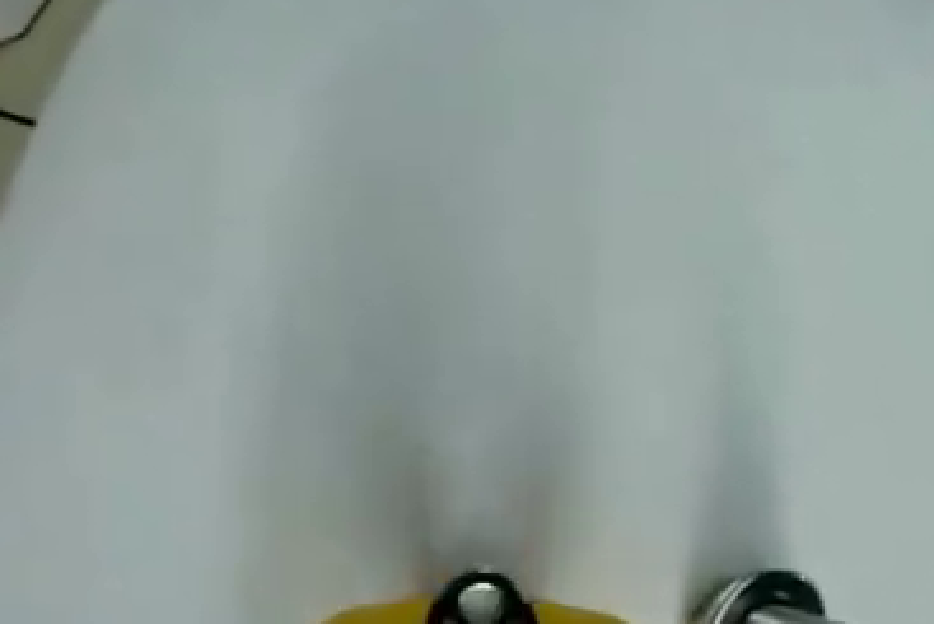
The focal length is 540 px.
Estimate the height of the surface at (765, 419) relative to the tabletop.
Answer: 0.0 centimetres
